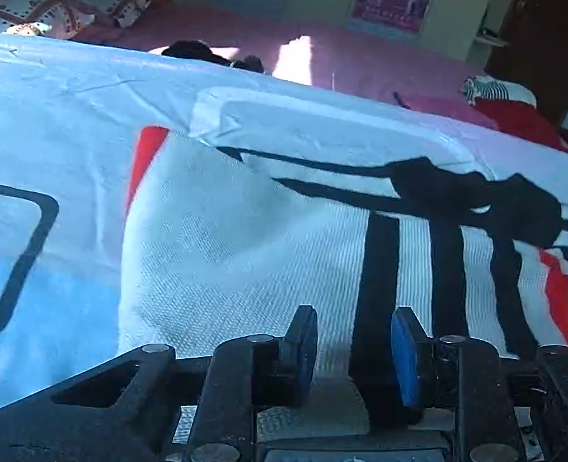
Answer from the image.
How far is it from the small white knit sweater at (253, 247) over to the surface at (457, 152) in inches?

10.5 inches

Distance of the surface at (308, 48) from the lens in inches?

62.2 inches

Say the depth of the small white knit sweater at (253, 247). Measure in inches.

9.0 inches

Find the distance between the surface at (457, 152) and the camera. Measure in inches.

16.4 inches

What is the distance between the camera and the surface at (374, 62) in inches?

61.1 inches

Please tell me the depth of the surface at (130, 23) as seen from the camera. Measure in inches.

59.3 inches

nearer the camera? the surface at (521, 41) or the surface at (233, 80)

The surface at (233, 80)

How far does the surface at (7, 260) lie from the point of view of this shot in inches?

8.0 inches

